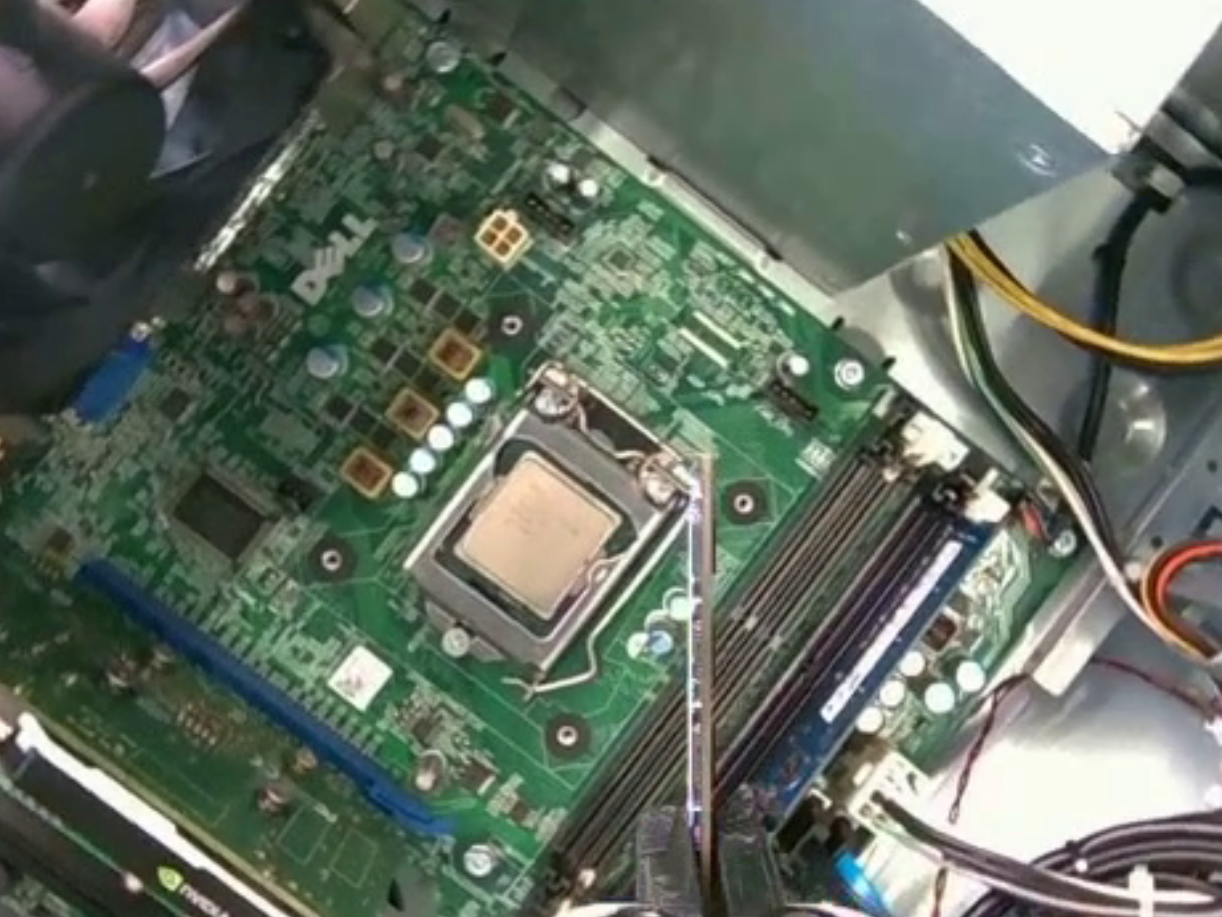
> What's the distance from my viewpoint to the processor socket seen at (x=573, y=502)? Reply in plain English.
26.4cm from the camera.
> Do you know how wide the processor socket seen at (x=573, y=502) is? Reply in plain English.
Around 4.9cm across.
